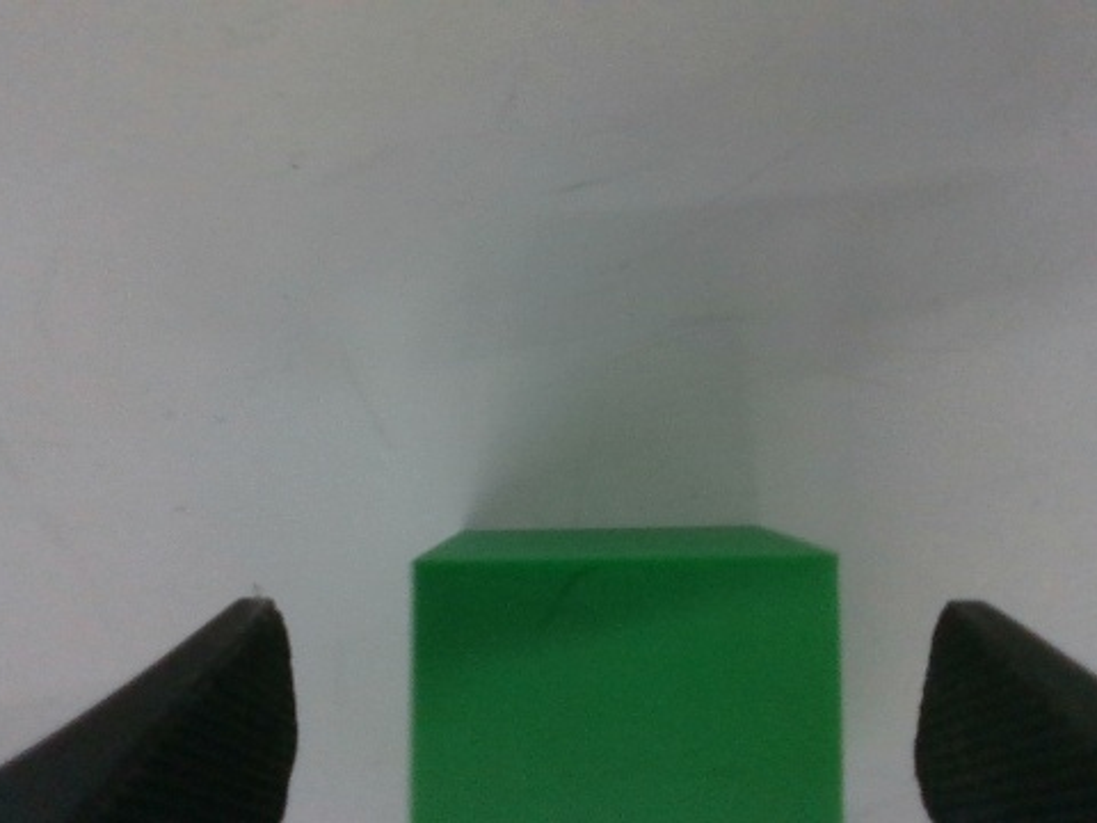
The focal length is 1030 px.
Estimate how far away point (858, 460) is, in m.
0.165
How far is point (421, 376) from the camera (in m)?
0.165
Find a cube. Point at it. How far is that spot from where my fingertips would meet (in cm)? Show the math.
Where the fingertips would meet: pixel (597, 695), depth: about 11.9 cm
Cube: pixel (620, 673), depth: about 11.5 cm
Forward = object depth - fingertip depth = 11.5 - 11.9 = -0.4 cm
Right of the fingertips: about 0.2 cm
Down from the fingertips: about -0.4 cm
Distance = sqrt(forward^2 + right^2 + down^2) = sqrt((-0.4)^2 + 0.2^2 + (-0.4)^2) = 0.6 cm
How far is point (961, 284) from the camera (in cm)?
16.8
